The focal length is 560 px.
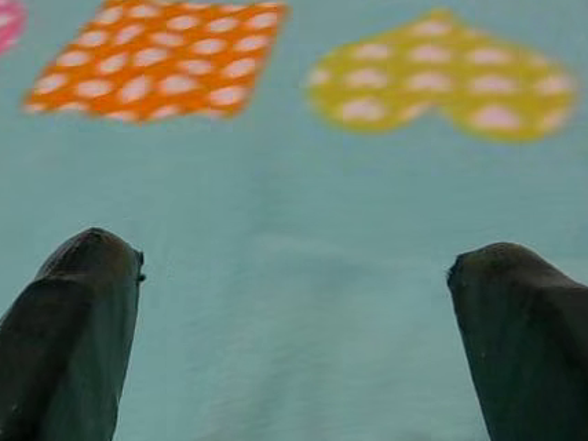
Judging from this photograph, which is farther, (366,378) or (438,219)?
(438,219)

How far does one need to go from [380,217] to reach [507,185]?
0.057 m

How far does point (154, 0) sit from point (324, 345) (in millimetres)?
310

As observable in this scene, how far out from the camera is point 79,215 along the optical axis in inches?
9.53

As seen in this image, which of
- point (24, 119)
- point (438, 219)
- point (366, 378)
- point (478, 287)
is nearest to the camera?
point (478, 287)

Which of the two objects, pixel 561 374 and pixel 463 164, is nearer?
pixel 561 374

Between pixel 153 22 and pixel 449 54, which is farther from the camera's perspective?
pixel 153 22

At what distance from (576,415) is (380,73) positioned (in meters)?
0.263

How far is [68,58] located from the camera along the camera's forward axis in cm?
34.6

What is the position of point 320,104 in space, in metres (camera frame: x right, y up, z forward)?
(0.013, 0.060, 0.292)

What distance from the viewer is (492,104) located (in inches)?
11.16

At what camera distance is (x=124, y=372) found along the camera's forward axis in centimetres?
9.4

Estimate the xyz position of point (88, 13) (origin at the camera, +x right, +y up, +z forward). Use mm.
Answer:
(-146, 147, 390)

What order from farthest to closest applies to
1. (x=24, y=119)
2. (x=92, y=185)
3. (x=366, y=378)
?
1. (x=24, y=119)
2. (x=92, y=185)
3. (x=366, y=378)

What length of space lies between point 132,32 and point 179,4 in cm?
4.7

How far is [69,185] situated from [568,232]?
8.49 inches

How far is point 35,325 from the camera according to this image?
2.56 inches

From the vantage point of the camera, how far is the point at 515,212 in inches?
9.09

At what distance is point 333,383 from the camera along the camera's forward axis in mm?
177

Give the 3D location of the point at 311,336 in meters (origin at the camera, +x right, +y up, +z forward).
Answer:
(0.006, -0.040, 0.190)

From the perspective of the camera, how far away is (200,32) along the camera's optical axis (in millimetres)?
358

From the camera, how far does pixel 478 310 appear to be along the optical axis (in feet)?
0.312

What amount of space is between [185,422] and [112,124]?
17.7 cm
